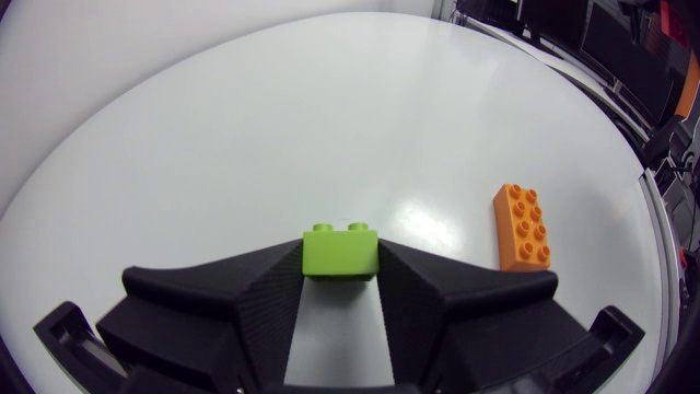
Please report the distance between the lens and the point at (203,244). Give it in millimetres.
Roughly 133 mm.
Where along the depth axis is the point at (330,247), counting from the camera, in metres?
Roughly 0.103 m.
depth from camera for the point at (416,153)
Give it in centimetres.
Roughly 19.5 cm.
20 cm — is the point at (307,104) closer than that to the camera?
No.
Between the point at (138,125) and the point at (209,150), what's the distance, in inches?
Roughly 5.3 in.
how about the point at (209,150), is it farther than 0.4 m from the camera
No.
